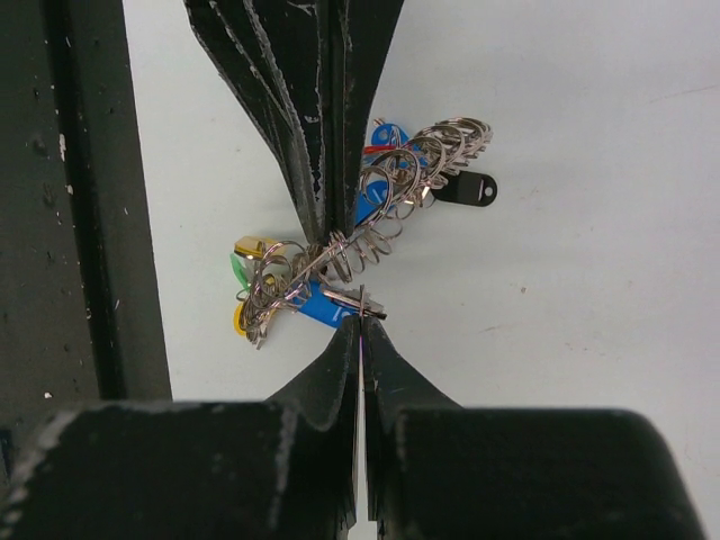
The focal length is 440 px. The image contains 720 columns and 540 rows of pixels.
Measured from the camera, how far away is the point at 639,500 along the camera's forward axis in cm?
3.0

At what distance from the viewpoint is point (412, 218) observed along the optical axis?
30.1cm

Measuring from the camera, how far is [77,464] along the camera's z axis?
1.24 inches

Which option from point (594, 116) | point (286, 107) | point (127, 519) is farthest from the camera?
point (594, 116)

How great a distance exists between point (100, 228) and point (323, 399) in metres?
0.26

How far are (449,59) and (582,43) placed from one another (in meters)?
0.10

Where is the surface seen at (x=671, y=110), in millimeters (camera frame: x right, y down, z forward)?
(224, -119, 318)

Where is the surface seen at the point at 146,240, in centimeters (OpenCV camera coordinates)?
(-14.0, -2.1, 28.0)

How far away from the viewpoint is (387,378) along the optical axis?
0.293ft

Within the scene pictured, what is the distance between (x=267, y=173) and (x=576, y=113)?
8.61 inches

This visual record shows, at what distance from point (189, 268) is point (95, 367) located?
0.09 meters

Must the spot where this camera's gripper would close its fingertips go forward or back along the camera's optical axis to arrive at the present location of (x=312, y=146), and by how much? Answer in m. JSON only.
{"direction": "back", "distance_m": 0.035}

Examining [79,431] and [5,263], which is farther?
[5,263]

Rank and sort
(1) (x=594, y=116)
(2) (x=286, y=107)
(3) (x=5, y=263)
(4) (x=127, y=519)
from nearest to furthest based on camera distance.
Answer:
(4) (x=127, y=519)
(2) (x=286, y=107)
(3) (x=5, y=263)
(1) (x=594, y=116)

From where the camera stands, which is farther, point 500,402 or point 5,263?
point 500,402

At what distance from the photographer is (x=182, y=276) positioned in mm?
283

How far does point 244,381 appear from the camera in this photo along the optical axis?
30.2 cm

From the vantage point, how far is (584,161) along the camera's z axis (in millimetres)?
314

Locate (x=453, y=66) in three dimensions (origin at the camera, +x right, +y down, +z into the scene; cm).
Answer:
(5.9, -13.6, 28.9)

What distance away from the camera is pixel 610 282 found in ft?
1.09

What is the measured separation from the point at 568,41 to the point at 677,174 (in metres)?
0.13

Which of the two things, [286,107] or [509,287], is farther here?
[509,287]

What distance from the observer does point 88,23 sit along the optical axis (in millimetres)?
257

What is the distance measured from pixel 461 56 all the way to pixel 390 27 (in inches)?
8.31

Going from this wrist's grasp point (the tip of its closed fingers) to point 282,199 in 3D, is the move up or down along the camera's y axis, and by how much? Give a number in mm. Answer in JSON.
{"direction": "up", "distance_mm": 64}

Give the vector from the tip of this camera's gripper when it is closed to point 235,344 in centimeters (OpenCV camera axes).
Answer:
(-8.6, 3.2, 14.7)

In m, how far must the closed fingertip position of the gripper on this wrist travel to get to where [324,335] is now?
0.16
